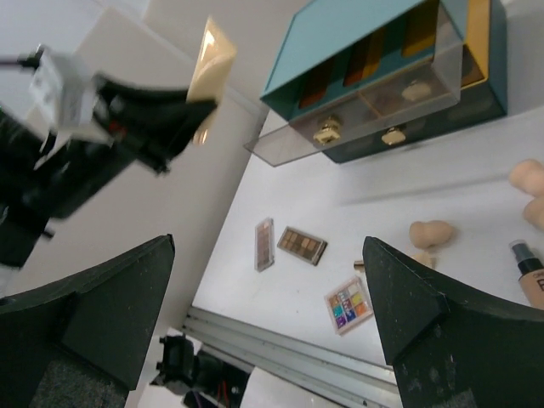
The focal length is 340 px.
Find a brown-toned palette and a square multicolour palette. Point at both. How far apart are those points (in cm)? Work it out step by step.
Brown-toned palette: at (303, 246), depth ≈ 67.9 cm
Square multicolour palette: at (348, 305), depth ≈ 53.6 cm
Gap in the image plane ≈ 10.0 cm
Depth gap = 67.9 − 53.6 = 14.3 cm
Straight-line distance = √(gap in the image plane² + depth gap²) = √(10.0² + 14.3²) = 17.4 cm
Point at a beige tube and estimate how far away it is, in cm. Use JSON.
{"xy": [218, 53], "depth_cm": 33.3}
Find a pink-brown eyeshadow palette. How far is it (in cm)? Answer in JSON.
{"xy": [265, 229], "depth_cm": 80.6}
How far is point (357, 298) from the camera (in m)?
0.530
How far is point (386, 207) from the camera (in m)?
0.579
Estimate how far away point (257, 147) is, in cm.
54.3
